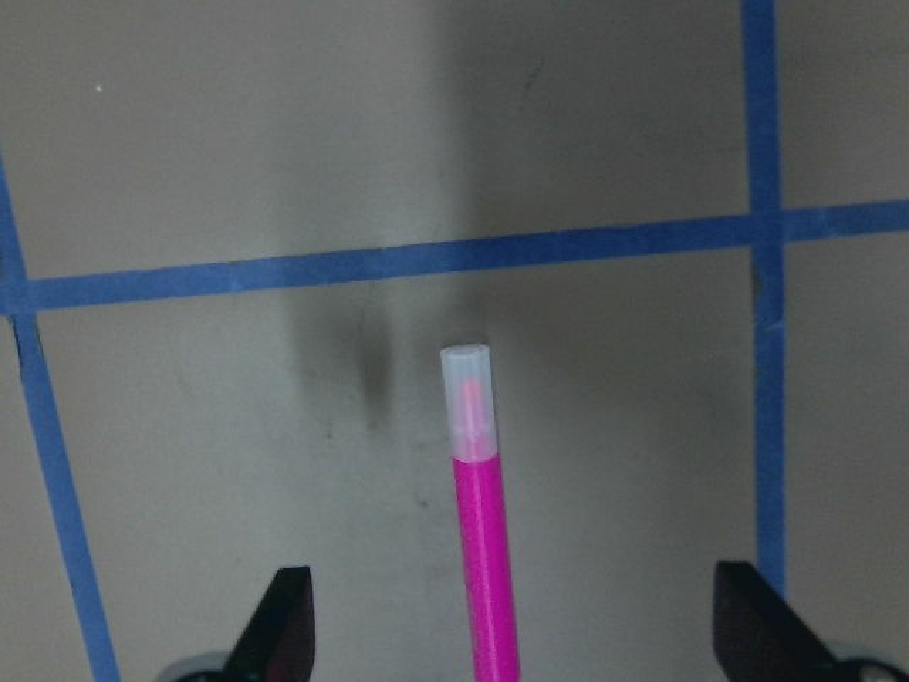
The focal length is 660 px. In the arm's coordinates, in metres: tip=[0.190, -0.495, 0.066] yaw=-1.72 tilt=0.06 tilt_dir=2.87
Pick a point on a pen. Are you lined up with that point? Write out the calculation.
Pen: pixel (482, 569)
Going straight down, the gripper lands at: (498, 487)
Error right in the picture ~ -0.006 m
Error up in the picture ~ -0.028 m
Picture right, in the arm's axes = (cos(yaw), sin(yaw)) = (cos(-1.72), sin(-1.72)) = (-0.149, -0.989)
Picture up, in the arm's axes = (-sin(yaw), cos(yaw)) = (0.989, -0.149)
Move = error right * picture right + error up * picture up = -0.006 * (-0.149, -0.989) + (-0.028) * (0.989, -0.149) = (-0.027, 0.010) m
New position = tip + move = (0.190, -0.495) + (-0.027, 0.010) = (0.163, -0.485) m
Distance to move = sqrt((-0.027)**2 + 0.010**2) = 0.029 m
Lined up (within 0.02 m)? 0.029 >= 0.02, so no
